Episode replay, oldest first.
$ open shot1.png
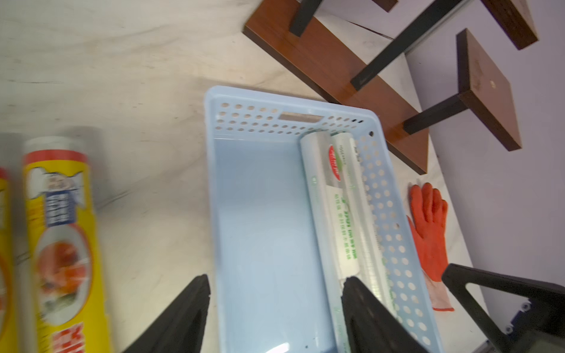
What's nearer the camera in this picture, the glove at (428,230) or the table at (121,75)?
table
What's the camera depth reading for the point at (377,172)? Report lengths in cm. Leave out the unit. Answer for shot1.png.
31.1
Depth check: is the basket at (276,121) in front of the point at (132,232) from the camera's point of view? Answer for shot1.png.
no
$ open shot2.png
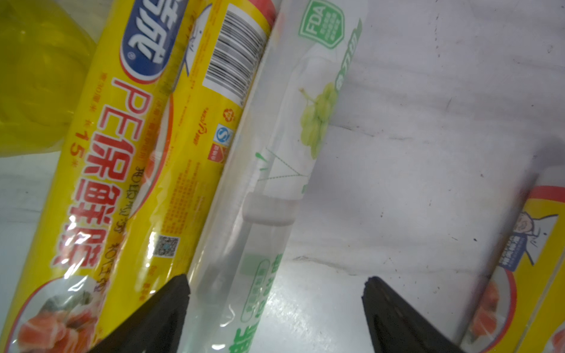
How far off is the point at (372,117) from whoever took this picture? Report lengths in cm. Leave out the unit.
14.4
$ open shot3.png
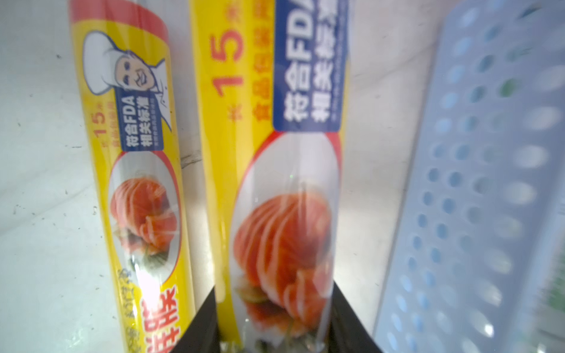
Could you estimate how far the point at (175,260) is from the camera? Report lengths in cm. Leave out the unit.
11.4
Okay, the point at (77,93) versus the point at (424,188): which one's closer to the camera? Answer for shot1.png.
point at (77,93)
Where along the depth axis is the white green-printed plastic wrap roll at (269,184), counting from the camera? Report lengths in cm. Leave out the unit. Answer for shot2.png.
9.5
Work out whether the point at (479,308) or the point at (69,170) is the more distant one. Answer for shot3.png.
point at (69,170)
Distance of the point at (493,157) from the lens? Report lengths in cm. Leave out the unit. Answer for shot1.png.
46.0
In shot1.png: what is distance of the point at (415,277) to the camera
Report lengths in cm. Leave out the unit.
26.9
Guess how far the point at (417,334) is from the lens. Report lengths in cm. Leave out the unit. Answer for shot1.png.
26.6
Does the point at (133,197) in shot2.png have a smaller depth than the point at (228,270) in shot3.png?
no
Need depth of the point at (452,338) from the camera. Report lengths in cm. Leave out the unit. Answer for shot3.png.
10.7
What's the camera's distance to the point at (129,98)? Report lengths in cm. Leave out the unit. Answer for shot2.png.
9.7
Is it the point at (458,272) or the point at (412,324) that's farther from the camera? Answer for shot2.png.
point at (458,272)
